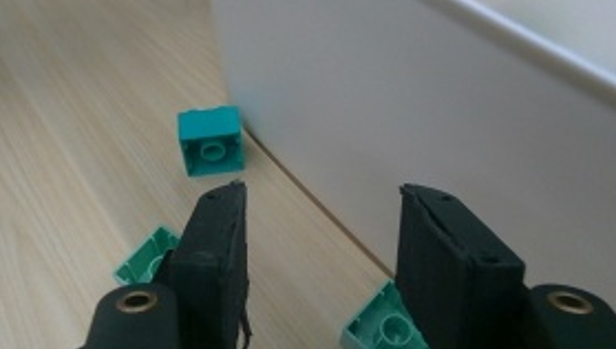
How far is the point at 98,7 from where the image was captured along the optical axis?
13.91 inches

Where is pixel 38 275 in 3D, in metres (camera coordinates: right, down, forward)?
(-0.129, 0.048, 0.221)

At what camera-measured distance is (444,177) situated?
14.9cm

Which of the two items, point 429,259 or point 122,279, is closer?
point 429,259

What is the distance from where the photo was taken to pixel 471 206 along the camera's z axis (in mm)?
145

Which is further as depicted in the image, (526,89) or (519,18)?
(519,18)

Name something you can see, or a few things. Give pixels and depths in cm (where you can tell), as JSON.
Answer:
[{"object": "mint studded block", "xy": [383, 336], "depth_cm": 19.1}, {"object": "green-teal brick", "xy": [149, 255]}, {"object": "smooth white bin", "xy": [478, 124], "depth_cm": 13.0}]

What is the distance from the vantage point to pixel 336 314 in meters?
0.218

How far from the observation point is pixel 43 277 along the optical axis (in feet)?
0.725

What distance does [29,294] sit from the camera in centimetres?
21.5

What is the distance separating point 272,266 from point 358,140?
8.3 cm

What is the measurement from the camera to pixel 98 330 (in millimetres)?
60

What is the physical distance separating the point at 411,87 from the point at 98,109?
0.217 metres

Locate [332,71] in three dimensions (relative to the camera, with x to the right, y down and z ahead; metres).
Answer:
(0.008, -0.036, 0.172)

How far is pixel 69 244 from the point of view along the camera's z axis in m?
0.233

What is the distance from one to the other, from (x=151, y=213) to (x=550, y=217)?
0.614 ft

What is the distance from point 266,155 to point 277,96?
0.198ft

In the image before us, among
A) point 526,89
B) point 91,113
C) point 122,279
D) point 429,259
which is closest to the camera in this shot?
point 429,259
